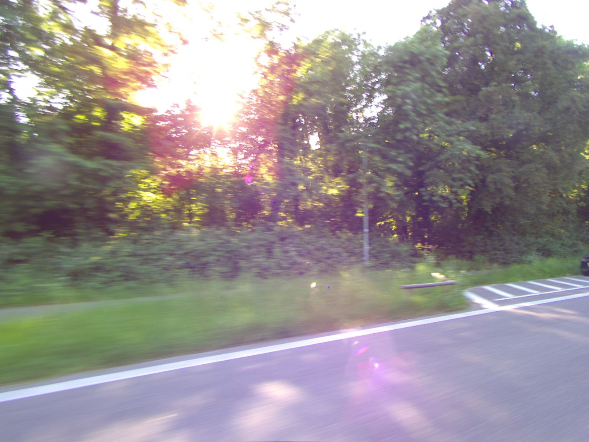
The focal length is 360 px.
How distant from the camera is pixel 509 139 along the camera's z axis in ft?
64.9

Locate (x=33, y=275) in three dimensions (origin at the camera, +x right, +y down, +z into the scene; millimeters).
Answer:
(-7259, 1459, 9901)

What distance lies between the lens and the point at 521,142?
1769cm

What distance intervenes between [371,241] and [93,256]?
38.4ft

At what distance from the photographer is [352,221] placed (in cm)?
1887

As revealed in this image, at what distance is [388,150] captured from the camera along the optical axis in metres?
15.6

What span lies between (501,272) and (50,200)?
15471mm

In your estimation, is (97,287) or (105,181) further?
(105,181)

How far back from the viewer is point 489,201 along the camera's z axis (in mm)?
17727

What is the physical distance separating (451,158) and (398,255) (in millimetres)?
4686

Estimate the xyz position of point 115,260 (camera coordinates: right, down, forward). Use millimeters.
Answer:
(-5542, 1176, 11057)

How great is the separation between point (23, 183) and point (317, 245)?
10.1 metres

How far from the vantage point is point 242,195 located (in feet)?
51.7

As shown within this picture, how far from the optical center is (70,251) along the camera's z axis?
34.7 ft

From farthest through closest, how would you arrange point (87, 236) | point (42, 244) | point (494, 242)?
point (494, 242), point (87, 236), point (42, 244)

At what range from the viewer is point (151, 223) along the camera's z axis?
46.8 ft

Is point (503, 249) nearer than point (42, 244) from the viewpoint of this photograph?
No

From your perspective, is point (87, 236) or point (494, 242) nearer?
point (87, 236)

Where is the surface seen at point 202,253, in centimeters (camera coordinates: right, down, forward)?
(-320, 111, 1255)

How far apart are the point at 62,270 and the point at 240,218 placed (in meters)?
9.65

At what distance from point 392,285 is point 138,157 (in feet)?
32.6

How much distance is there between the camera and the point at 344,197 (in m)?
19.5

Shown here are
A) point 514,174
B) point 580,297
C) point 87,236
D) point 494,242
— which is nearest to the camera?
point 580,297
